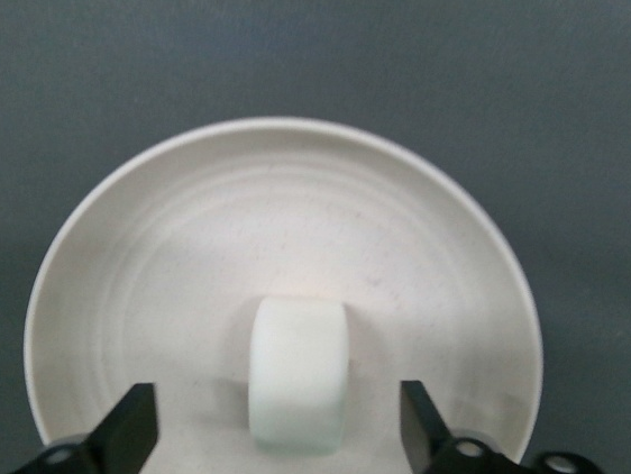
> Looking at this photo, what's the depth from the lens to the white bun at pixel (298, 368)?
170 millimeters.
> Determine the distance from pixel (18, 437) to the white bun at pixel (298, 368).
150 millimeters.
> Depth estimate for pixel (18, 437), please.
206 millimeters.
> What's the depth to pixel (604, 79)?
171 millimeters.
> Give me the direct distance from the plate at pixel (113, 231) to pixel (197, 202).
34 millimeters.
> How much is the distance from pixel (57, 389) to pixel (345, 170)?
146 millimeters.
